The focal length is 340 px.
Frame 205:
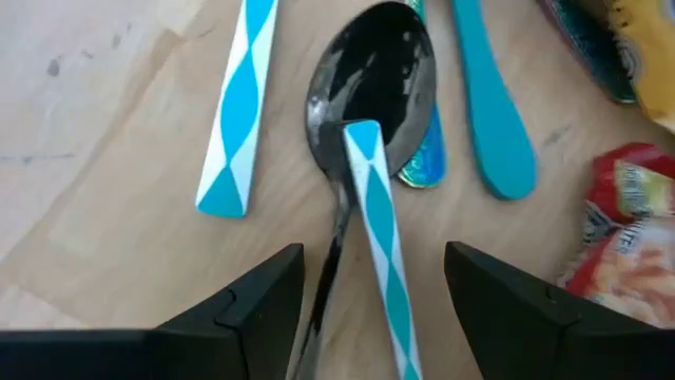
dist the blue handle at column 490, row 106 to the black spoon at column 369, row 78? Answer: around 4.4 cm
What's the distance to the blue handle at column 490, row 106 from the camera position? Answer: around 11.6 cm
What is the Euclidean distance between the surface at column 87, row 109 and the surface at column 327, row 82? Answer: around 7.5 cm
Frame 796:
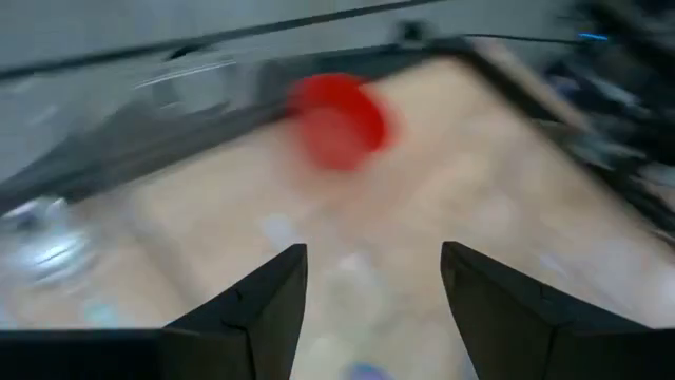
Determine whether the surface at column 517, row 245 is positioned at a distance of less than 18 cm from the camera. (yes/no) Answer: no
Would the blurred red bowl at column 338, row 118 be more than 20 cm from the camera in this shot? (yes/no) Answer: yes
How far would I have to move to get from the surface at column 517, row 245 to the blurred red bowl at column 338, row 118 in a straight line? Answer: around 26.9 cm
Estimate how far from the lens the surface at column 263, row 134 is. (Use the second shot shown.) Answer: around 37.0 cm
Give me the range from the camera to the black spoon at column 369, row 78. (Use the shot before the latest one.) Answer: around 10.5 cm
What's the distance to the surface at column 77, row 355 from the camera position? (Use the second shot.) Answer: around 3.6 cm
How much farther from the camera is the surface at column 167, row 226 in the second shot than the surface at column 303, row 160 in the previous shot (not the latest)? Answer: 16.6 cm
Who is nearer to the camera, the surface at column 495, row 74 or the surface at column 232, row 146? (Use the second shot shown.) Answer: the surface at column 232, row 146
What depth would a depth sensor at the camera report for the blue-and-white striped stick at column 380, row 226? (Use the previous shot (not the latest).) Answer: around 10.2 cm
